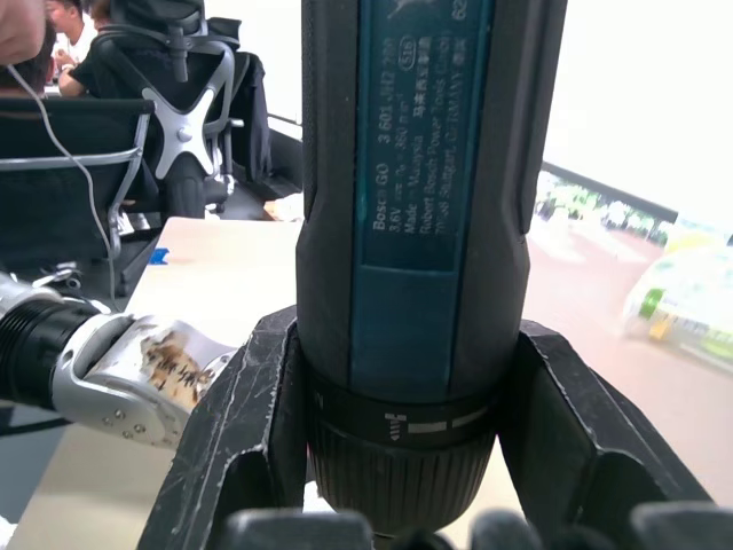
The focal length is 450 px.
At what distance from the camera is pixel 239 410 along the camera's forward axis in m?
0.061

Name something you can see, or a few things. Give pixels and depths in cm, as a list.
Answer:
- barrel (417, 171): 5.9 cm

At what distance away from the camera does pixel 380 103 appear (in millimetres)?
57

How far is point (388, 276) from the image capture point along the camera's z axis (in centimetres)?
6.2

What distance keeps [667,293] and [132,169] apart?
3.785ft

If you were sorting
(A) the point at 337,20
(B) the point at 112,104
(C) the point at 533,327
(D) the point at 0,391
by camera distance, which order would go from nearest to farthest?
(A) the point at 337,20, (C) the point at 533,327, (D) the point at 0,391, (B) the point at 112,104

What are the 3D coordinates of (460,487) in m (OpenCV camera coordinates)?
(0.017, 0.039, 0.080)

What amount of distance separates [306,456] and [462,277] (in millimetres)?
43

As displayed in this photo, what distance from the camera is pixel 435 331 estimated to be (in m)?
0.064

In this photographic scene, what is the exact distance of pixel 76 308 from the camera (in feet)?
0.812

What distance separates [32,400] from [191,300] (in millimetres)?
233

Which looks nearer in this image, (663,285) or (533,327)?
(533,327)

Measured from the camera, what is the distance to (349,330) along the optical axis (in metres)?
0.066

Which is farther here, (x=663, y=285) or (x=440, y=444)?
(x=663, y=285)

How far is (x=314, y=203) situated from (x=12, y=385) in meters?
0.250

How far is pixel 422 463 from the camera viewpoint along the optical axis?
7.3 centimetres

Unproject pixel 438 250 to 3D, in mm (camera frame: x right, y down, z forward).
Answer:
(9, -3, 61)

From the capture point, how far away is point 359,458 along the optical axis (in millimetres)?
74
